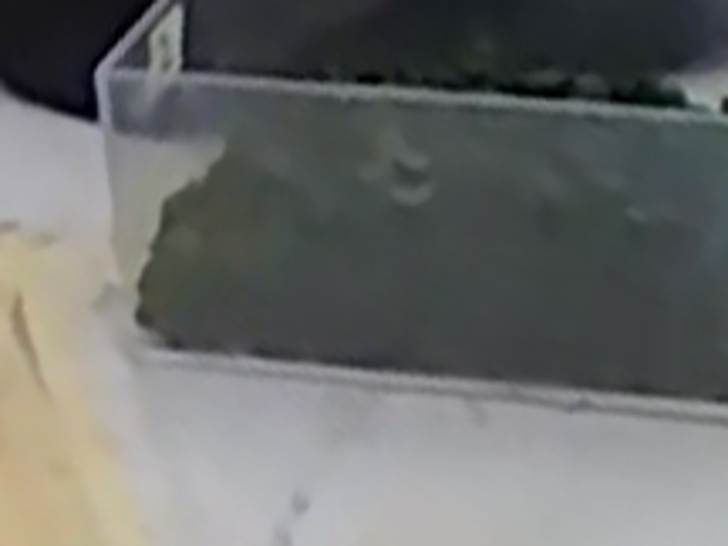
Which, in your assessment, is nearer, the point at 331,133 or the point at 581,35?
the point at 331,133

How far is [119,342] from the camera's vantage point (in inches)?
22.78

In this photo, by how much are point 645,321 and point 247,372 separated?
0.090m

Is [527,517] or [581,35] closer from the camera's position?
[527,517]

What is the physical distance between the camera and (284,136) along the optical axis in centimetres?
56.6

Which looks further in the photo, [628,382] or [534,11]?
[534,11]

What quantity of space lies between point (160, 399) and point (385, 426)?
0.054 metres

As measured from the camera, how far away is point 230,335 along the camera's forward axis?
567 millimetres

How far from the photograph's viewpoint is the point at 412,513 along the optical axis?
0.512m

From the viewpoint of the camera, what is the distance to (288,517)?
515 millimetres

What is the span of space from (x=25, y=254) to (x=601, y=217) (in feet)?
0.523

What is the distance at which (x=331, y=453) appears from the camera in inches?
20.84

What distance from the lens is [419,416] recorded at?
54.8cm

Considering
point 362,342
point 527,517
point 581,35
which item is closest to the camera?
point 527,517

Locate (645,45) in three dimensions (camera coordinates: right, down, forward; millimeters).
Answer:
(69, -56, 609)

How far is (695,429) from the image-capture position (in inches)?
21.33

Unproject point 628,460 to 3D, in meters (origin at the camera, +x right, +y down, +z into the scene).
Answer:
(0.056, 0.040, 0.531)

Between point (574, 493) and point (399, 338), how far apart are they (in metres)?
0.063

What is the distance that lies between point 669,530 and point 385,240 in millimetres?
99

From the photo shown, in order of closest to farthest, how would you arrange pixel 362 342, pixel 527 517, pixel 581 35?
pixel 527 517 < pixel 362 342 < pixel 581 35

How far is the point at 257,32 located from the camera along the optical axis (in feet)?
2.080

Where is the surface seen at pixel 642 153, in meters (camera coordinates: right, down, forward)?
(0.061, -0.026, 0.542)

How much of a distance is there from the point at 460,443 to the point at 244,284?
0.207 ft
